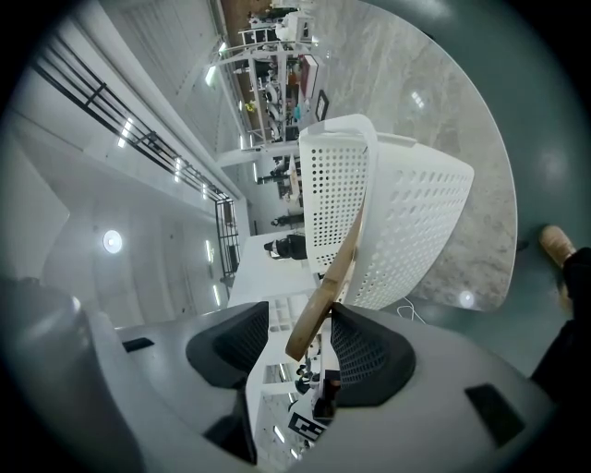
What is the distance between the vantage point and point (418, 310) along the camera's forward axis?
0.240 m

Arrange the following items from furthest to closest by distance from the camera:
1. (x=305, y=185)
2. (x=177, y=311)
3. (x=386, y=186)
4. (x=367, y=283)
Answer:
1. (x=177, y=311)
2. (x=305, y=185)
3. (x=367, y=283)
4. (x=386, y=186)

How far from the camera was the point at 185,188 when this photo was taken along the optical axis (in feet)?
15.784

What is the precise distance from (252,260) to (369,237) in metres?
3.657

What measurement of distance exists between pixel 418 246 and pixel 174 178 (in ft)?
22.295

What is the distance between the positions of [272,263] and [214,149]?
3368 millimetres

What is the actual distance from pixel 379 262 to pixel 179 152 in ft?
10.952

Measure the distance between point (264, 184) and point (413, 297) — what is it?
20.200ft

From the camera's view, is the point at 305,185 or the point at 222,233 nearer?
the point at 305,185

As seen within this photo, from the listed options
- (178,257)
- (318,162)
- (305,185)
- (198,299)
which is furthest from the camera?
(198,299)

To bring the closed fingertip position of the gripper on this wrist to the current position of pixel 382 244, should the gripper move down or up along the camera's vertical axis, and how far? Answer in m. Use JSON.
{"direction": "up", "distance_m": 0.046}

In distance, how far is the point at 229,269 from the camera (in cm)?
505.4

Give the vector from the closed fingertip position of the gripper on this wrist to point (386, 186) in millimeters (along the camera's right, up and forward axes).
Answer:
(70, 89, -22)

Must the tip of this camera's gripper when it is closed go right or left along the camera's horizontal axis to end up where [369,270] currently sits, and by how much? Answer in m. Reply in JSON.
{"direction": "right", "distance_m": 0.089}

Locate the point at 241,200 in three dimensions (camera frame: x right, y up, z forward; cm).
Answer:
(-209.7, 141.5, 501.7)

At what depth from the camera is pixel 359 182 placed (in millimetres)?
328

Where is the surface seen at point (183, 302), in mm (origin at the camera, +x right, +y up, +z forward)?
(-4131, -2385, 3992)

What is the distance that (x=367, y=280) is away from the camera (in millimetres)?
158

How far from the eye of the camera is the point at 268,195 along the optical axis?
5618 mm

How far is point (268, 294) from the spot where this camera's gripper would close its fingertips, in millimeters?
3639

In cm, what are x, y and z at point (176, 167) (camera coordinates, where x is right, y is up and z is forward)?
(-313.4, 182.1, 276.4)

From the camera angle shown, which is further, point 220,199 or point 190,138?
point 220,199

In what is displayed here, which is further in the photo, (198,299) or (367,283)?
(198,299)

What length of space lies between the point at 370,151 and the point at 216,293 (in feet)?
23.648

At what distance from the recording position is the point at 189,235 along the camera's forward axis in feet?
16.192

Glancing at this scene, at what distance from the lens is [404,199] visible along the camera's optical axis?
96 mm

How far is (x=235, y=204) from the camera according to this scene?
16.401ft
